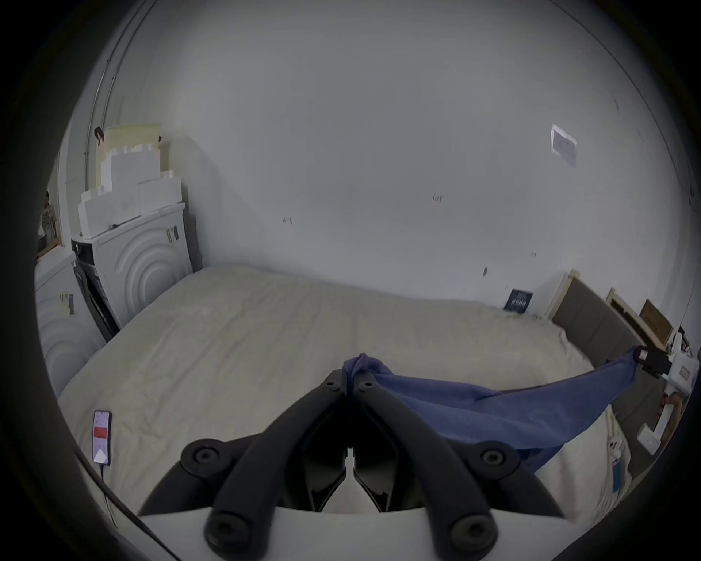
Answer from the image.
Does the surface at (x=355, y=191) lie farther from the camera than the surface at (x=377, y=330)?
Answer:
yes
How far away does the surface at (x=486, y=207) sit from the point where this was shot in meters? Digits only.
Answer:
0.750
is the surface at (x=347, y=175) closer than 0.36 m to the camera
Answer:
no
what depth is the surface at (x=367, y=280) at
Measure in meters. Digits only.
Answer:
0.986
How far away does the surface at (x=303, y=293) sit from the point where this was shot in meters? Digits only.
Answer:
0.846
